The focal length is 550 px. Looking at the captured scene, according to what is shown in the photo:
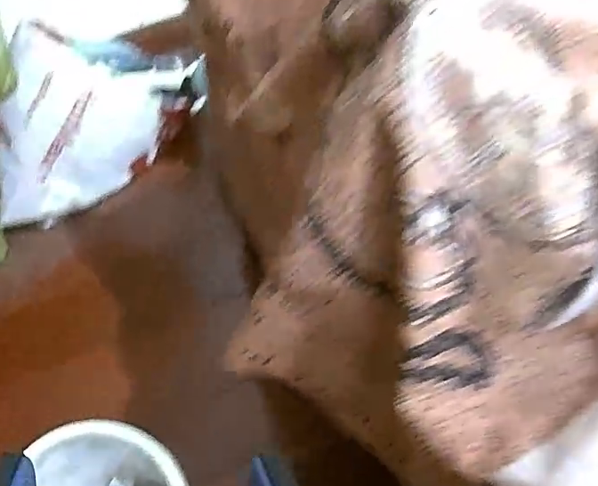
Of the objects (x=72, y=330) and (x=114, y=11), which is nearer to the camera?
(x=72, y=330)

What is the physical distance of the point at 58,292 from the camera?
74.0cm

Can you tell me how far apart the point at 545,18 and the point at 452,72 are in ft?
0.312

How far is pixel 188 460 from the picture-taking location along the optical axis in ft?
1.982

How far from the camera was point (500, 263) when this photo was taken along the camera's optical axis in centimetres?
25.2

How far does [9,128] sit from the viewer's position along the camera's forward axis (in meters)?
0.739

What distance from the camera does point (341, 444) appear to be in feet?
2.038

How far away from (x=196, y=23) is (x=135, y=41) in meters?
0.662

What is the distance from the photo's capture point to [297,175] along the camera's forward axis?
1.162 ft

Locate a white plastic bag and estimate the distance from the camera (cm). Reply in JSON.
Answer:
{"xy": [71, 137], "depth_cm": 75.6}

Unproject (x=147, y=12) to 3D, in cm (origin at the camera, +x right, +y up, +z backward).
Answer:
(-27.3, 47.2, -101.4)

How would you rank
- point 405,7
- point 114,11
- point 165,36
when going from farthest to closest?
point 165,36 > point 114,11 > point 405,7

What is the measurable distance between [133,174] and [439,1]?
27.61 inches

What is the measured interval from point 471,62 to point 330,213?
0.105 m

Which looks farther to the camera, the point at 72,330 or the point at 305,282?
the point at 72,330

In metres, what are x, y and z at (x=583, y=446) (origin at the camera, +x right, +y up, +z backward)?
(0.132, -0.079, -0.209)

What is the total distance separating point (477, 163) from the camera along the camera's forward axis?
250mm

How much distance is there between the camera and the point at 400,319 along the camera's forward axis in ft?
0.937
